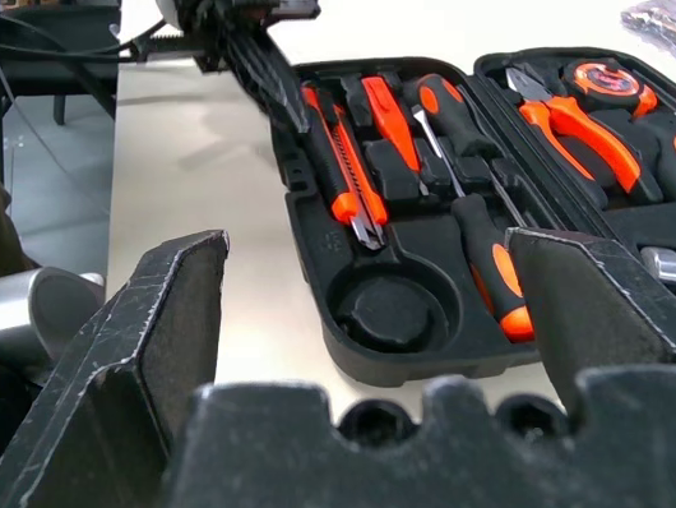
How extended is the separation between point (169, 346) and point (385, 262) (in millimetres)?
188

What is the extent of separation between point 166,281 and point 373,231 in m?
0.195

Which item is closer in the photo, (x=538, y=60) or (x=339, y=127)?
(x=339, y=127)

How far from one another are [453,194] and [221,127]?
170 millimetres

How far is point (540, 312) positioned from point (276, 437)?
0.061 m

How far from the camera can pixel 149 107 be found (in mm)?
363

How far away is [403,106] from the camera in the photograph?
0.347m

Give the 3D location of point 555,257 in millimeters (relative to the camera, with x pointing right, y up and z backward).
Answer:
(36, 0, -84)

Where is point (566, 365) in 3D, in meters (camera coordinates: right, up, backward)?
(0.038, -0.018, -0.083)

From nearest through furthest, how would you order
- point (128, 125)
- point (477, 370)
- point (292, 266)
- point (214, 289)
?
point (214, 289) → point (477, 370) → point (292, 266) → point (128, 125)

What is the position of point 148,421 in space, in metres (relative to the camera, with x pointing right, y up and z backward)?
(-0.024, -0.021, -0.063)

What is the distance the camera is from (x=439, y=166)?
0.293m

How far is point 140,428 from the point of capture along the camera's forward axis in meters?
0.063

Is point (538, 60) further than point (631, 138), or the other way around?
point (538, 60)

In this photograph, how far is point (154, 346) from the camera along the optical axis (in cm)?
6.3

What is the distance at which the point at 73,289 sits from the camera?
1.339 ft

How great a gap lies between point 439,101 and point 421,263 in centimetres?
14.8

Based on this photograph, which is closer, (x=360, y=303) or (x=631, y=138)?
(x=360, y=303)

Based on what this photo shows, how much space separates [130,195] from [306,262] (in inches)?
5.15

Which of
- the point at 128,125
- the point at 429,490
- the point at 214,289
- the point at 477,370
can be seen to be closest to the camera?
the point at 429,490

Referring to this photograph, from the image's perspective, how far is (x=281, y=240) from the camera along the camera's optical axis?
282 millimetres

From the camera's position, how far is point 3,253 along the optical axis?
0.807 m

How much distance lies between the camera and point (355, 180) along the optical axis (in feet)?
0.928
